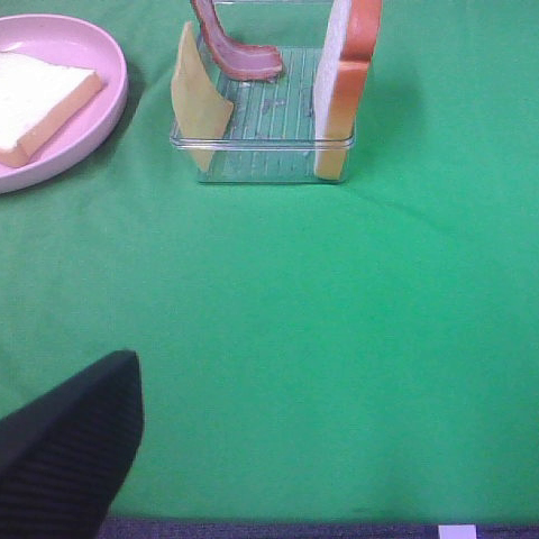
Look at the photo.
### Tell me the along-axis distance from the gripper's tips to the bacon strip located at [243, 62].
43.3 centimetres

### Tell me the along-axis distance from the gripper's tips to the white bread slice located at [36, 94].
37.4 centimetres

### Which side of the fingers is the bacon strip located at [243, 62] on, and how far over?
left: 8.6 centimetres

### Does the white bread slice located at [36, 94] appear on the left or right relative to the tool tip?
left

